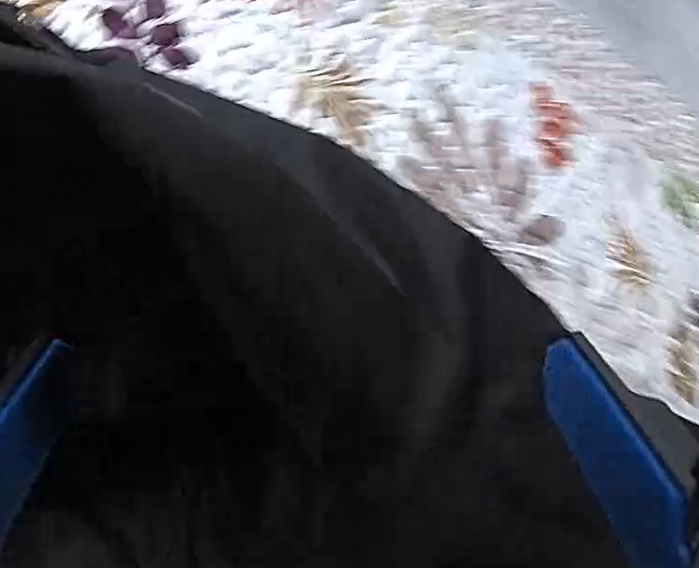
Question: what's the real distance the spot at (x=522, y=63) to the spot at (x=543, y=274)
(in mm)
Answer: About 222 millimeters.

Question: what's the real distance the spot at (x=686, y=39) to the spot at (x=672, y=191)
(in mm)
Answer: About 475 millimeters.

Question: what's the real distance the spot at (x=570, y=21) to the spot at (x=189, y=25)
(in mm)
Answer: About 509 millimeters.

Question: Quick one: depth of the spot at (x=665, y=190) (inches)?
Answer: 23.9 inches from the camera.

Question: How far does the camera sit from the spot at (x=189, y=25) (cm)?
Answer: 30.8 centimeters from the camera.

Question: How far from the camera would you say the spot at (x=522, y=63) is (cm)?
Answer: 52.0 centimeters, roughly.

